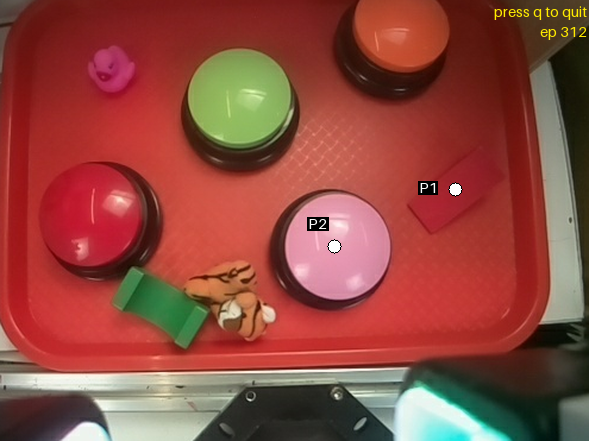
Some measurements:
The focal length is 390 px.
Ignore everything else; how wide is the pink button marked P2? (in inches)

3.2

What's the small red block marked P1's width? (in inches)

1.3

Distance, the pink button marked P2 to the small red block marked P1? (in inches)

4.5

